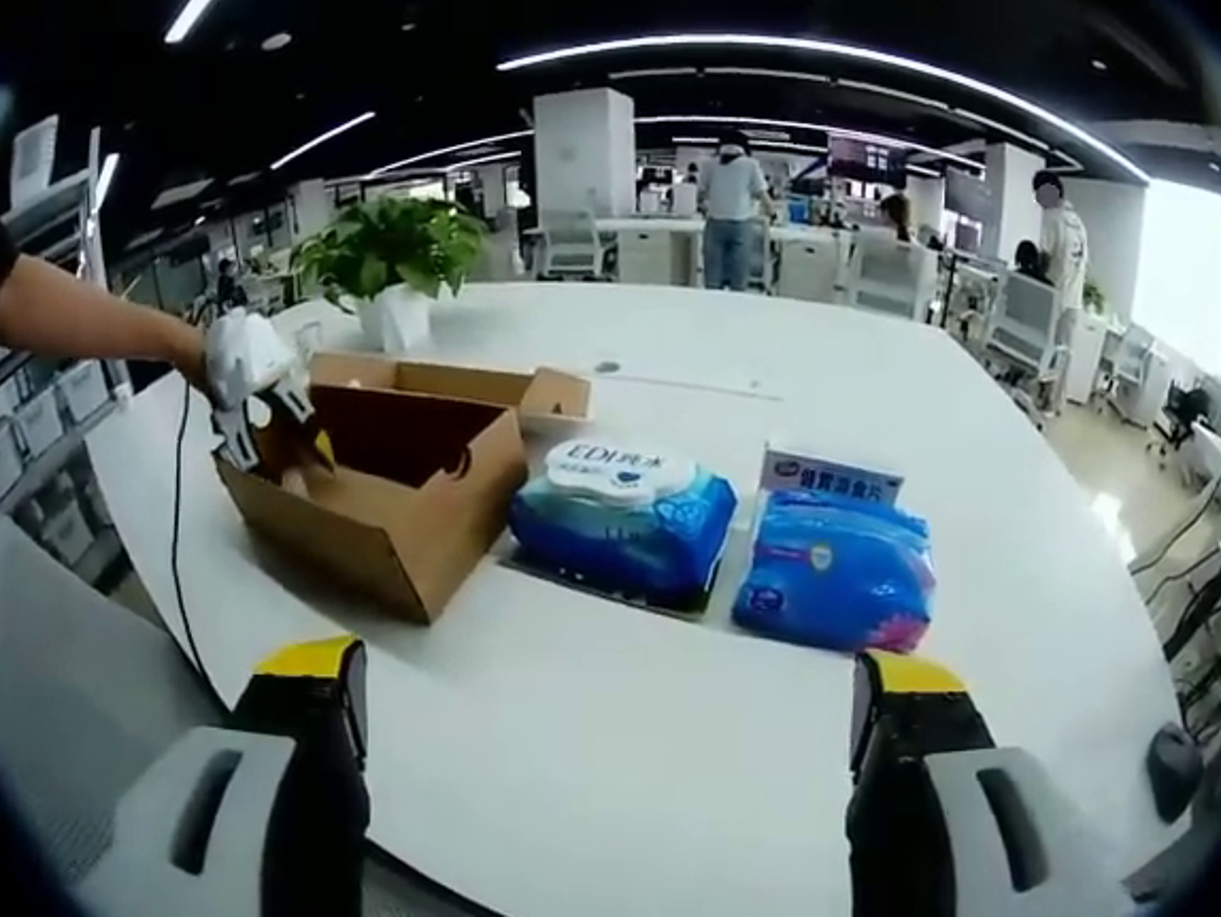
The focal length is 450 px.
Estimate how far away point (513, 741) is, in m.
0.20
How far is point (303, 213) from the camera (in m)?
4.29
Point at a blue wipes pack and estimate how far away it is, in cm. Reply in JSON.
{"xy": [628, 522], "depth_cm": 28.2}
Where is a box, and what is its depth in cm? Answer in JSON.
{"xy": [403, 522], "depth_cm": 23.7}
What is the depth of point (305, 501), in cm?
25.1
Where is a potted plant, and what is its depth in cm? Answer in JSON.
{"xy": [388, 256], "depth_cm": 66.6}
